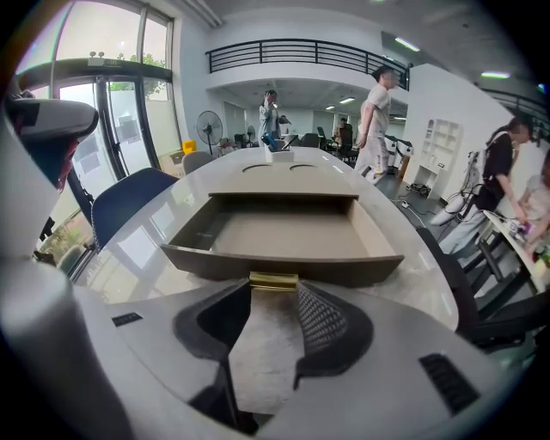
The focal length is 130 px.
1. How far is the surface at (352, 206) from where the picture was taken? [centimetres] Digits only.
18.0
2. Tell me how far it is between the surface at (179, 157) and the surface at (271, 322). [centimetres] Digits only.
307.0
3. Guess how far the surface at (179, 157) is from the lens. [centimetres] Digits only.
210.8
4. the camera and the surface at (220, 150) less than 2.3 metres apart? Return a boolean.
False
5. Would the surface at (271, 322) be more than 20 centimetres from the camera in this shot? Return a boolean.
False
